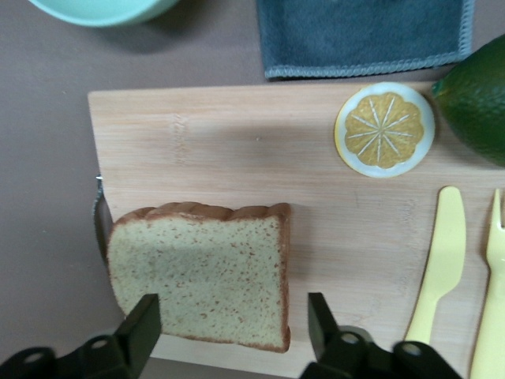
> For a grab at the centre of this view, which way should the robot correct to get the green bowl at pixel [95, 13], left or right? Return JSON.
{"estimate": "left"}
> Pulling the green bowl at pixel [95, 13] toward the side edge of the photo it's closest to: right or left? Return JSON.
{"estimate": "left"}
